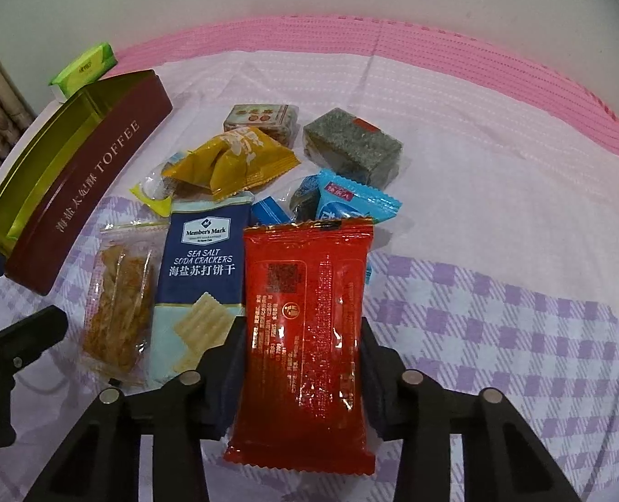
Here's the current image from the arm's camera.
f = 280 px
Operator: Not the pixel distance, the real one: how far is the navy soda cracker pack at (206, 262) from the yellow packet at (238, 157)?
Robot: About 64 millimeters apart.
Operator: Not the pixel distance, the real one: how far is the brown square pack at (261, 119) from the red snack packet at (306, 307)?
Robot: About 141 millimeters apart.
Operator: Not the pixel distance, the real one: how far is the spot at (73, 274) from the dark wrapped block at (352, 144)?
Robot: About 225 millimeters apart.
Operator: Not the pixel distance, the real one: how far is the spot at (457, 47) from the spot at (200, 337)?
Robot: About 409 millimeters apart.
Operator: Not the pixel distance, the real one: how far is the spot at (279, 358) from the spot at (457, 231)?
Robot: About 121 millimeters apart.
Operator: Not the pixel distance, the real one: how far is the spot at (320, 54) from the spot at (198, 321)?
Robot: About 301 millimeters apart.
